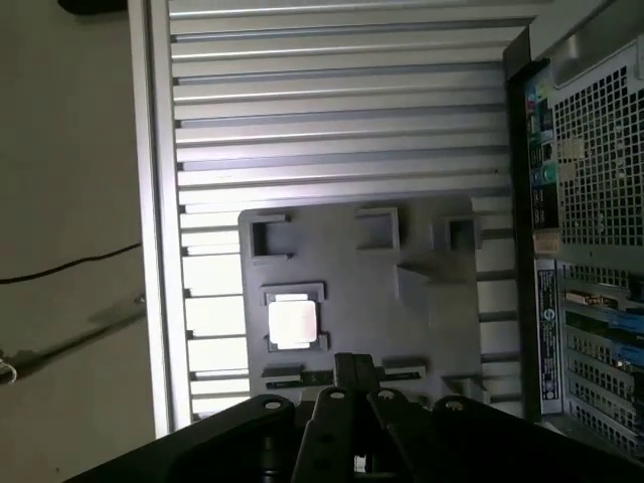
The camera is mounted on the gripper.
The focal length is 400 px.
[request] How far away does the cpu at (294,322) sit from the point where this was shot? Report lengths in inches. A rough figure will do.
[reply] 14 inches.
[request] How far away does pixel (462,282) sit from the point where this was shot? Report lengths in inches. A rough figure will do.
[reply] 15 inches.
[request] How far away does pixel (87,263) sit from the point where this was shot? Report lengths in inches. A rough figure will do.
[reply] 47 inches.
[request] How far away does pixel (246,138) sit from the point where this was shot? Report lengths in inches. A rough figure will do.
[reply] 15 inches.
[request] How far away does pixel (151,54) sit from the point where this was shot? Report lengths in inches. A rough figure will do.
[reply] 15 inches.
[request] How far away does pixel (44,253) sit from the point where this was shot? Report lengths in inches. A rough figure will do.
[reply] 47 inches.
